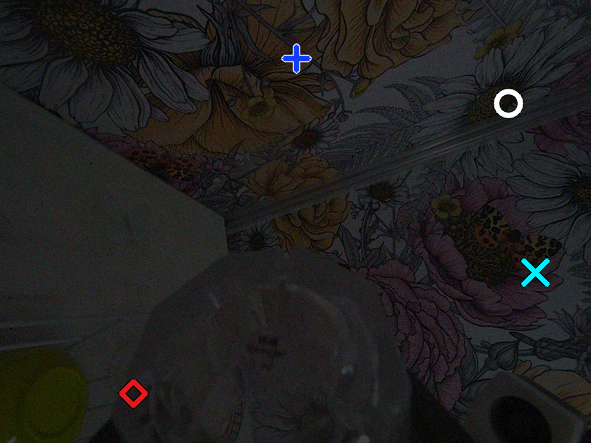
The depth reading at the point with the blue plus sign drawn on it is 45 cm.
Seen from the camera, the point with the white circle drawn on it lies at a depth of 69 cm.
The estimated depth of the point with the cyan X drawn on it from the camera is 65 cm.
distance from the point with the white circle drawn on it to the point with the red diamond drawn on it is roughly 85 cm
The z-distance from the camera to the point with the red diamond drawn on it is 6 cm.
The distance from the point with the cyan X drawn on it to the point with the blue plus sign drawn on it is 63 cm.
